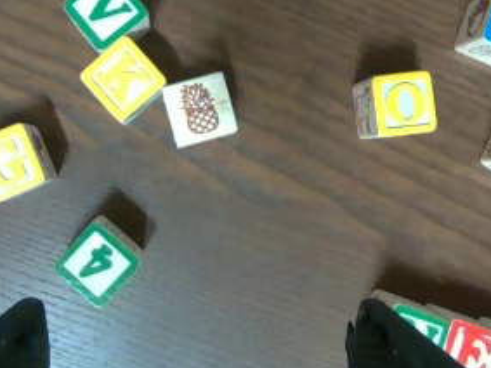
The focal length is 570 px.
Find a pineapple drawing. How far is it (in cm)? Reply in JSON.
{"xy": [200, 111], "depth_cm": 26.7}
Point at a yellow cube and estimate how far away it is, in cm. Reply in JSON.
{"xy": [124, 78], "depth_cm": 26.7}
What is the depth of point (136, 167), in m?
0.295
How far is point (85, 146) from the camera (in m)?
0.294
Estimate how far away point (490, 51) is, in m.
0.288
